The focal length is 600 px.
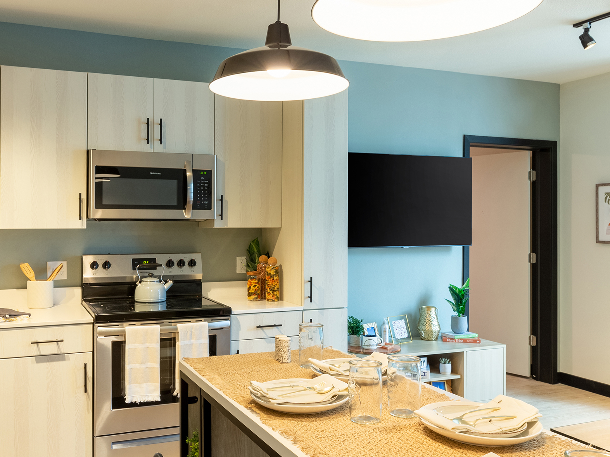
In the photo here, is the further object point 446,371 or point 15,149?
point 446,371

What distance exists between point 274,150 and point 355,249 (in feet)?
3.58

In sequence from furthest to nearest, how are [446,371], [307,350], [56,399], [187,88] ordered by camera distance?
[446,371] > [187,88] > [56,399] > [307,350]

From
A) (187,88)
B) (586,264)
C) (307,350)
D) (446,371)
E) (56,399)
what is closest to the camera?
(307,350)

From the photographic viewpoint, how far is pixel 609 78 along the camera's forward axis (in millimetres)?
5030

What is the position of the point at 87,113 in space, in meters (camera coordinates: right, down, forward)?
(-1.25, -0.66, 3.33)

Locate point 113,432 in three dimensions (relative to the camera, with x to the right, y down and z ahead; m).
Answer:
(-1.02, 1.08, 3.11)

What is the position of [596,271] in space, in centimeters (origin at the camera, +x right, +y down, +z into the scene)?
(228, 34, 513)

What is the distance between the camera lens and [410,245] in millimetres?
4551

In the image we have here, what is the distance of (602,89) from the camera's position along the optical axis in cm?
508

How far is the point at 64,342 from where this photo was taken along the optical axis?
9.92ft

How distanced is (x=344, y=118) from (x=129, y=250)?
5.22 feet

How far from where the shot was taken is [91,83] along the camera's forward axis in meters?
3.33

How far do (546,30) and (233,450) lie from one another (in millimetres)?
3173

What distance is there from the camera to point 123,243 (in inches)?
146

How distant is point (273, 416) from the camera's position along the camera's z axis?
1.68 metres

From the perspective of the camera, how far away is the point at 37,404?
117 inches

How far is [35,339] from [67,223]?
2.27 feet

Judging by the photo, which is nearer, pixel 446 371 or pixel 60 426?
pixel 60 426

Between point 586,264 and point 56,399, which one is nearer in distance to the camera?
point 56,399

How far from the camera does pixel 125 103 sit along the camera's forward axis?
3420 mm

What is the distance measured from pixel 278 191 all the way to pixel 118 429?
173 cm

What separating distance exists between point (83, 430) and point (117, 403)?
0.75 feet
